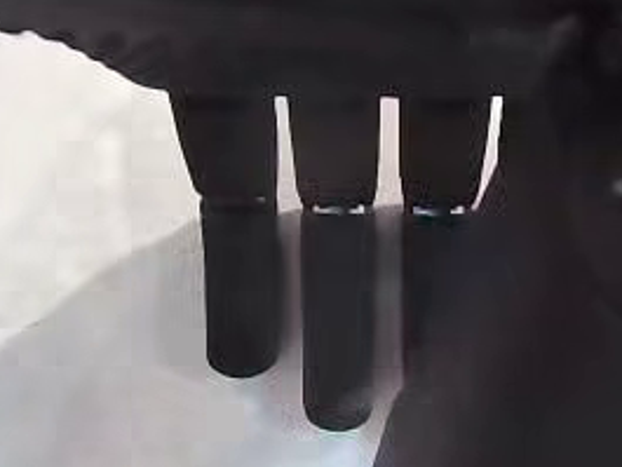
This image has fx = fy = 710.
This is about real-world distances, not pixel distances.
distance from the spot at pixel (522,134) to the spot at pixel (48,294) is roughly 6.2 inches
Between the spot at pixel (64,80) and the spot at pixel (522,134), the one that comes first in depth is the spot at pixel (522,134).
In camera coordinates, the spot at pixel (519,383) has a depth of 2.3 inches.
The spot at pixel (498,170) has a depth from the camera of 2.6 inches.
